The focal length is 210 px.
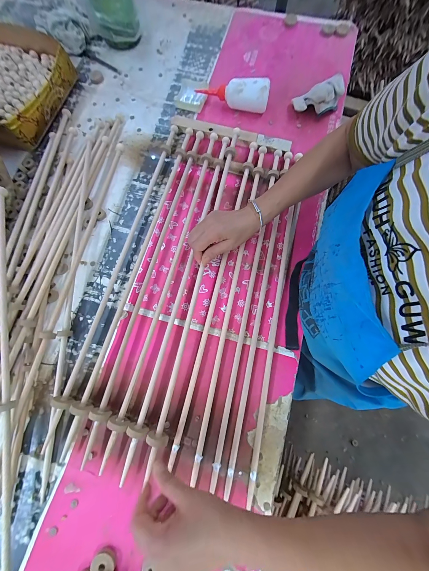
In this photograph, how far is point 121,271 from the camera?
452 mm

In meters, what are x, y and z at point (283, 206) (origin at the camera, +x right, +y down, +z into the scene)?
(0.125, -0.142, 0.386)

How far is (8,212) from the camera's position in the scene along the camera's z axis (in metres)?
0.474

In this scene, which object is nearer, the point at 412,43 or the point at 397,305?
the point at 397,305

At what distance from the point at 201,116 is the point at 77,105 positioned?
0.333 m

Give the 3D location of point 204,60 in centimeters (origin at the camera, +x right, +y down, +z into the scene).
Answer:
(-2.6, -60.9, 57.9)

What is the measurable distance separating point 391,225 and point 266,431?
365mm

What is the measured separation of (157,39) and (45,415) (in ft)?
3.150

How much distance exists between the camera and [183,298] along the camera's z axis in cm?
43.7

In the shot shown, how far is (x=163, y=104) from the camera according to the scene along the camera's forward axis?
551 mm

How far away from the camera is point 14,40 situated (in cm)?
55.3

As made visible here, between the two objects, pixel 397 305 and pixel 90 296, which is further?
pixel 90 296

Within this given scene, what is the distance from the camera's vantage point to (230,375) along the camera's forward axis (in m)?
0.401

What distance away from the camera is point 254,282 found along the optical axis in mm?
439

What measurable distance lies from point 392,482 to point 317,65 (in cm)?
149.9

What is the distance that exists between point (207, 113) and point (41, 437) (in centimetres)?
77.5

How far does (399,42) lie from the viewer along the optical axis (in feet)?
3.395

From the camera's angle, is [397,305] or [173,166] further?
[173,166]

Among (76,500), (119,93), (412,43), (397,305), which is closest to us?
(397,305)

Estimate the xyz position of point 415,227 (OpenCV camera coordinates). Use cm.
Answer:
(18.6, -5.3, 19.8)

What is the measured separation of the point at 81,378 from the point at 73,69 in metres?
0.767

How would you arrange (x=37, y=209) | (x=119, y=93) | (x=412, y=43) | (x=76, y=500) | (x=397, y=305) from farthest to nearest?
(x=412, y=43), (x=119, y=93), (x=37, y=209), (x=76, y=500), (x=397, y=305)

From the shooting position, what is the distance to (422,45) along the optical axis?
39.60 inches
